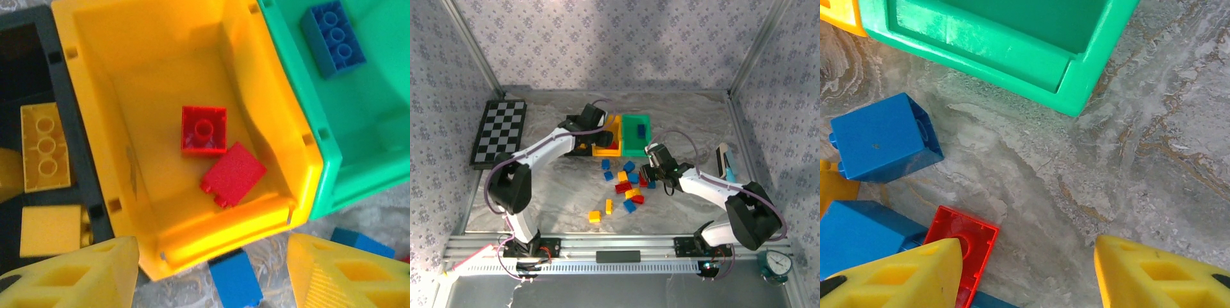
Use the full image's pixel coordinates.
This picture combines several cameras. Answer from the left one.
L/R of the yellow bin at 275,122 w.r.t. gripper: right
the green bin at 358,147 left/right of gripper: right
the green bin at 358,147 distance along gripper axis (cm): 14
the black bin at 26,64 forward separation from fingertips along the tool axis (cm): 11
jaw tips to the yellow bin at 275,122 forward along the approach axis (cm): 9
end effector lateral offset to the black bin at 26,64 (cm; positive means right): -13
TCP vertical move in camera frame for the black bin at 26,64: up
